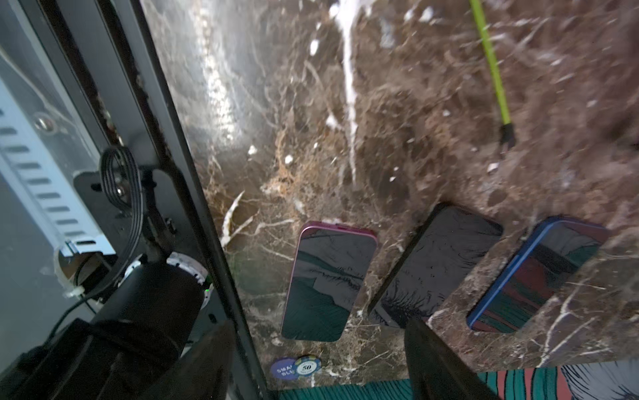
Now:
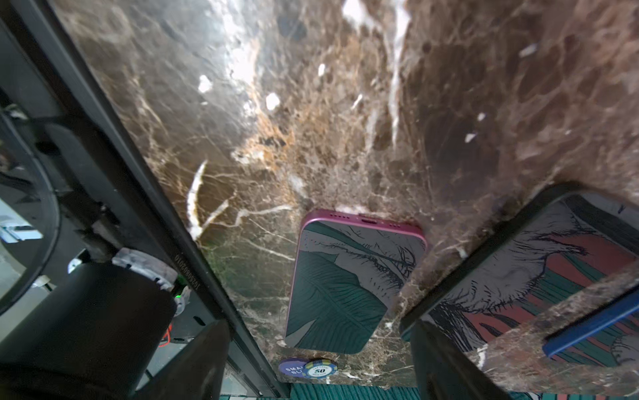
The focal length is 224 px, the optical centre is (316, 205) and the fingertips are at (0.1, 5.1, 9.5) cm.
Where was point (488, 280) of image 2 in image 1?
[418, 268]
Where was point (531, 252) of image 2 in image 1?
[438, 248]
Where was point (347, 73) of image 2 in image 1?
[328, 147]
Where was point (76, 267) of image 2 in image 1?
[135, 268]
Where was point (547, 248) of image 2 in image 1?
[446, 244]
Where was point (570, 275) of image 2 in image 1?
[463, 263]
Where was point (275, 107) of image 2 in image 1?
[290, 162]
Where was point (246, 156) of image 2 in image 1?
[269, 188]
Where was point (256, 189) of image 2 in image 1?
[272, 209]
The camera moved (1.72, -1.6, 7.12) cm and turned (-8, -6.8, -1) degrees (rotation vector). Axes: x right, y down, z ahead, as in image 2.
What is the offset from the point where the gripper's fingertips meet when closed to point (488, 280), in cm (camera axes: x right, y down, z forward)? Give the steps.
In image 1: (418, 268)
Lens distortion: small
Corrected for the turn = (418, 268) rotated by (8, 6.8, 1) degrees = (447, 240)
Shift in x = 447 - 488 = -41 px
Pixels from centre = 447 - 316 = 131 px
Depth = (focal length * move right - pixels from centre * move ahead) / shift = (224 * 1.72 - 131 * 7.12) / (-41) = (385.28 - 932.72) / (-41) = -547.44 / (-41) = 13.4 cm
Right of the camera ~ 10.3 cm
Down from the camera ~ 4.2 cm
Offset = (right, down, depth) - fingertips = (10.3, 4.2, 13.4) - (0.1, 5.1, 9.5) = (10.2, -0.9, 3.9) cm
Is that point where the fingertips would close? no
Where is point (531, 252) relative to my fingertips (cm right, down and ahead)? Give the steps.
In image 1: (438, 248)
Lens distortion: small
Corrected for the turn = (438, 248) rotated by (8, 6.8, 1) degrees = (472, 221)
Shift in x = 472 - 531 = -59 px
Pixels from centre = 472 - 316 = 156 px
Depth = (focal length * move right - pixels from centre * move ahead) / shift = (224 * 1.72 - 156 * 7.12) / (-59) = (385.28 - 1110.72) / (-59) = -725.44 / (-59) = 12.3 cm
Right of the camera ~ 11.9 cm
Down from the camera ~ 2.4 cm
Offset = (right, down, depth) - fingertips = (11.9, 2.4, 12.3) - (0.1, 5.1, 9.5) = (11.8, -2.7, 2.8) cm
Is that point where the fingertips would close? no
